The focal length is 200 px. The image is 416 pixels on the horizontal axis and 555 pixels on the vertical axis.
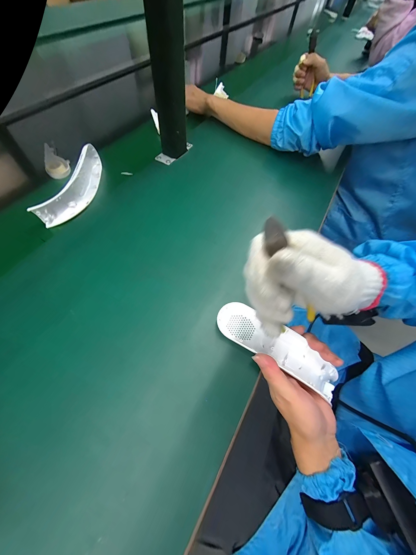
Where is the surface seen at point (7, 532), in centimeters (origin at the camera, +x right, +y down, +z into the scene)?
(-18.5, 23.5, 18.9)

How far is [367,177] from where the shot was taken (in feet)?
1.803

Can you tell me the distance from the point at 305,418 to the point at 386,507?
0.097 meters

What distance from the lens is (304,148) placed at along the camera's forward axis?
1.574 ft

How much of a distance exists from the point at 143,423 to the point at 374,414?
0.334m

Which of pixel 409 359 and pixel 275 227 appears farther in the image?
pixel 409 359

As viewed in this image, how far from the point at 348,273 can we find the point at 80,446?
0.367 m

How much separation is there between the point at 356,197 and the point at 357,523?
0.681 m

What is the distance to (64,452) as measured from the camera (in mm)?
247

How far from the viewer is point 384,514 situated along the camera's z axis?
7.70 inches

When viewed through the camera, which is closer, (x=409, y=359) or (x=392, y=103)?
(x=409, y=359)

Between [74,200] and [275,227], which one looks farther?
[74,200]

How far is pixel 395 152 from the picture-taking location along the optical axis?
0.479 meters

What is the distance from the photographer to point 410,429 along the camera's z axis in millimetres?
228

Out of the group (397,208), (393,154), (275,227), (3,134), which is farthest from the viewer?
(3,134)

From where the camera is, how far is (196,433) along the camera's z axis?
13.66 inches

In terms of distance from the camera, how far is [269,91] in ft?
2.538

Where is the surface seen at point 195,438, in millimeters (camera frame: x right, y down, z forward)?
(-21, 268, 342)

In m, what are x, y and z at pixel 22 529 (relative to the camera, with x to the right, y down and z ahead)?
(-0.175, 0.237, 0.193)

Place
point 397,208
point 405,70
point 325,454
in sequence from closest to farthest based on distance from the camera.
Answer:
1. point 325,454
2. point 405,70
3. point 397,208

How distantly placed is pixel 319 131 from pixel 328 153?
0.264ft

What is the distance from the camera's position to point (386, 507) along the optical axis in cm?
19.6

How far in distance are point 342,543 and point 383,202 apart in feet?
2.258
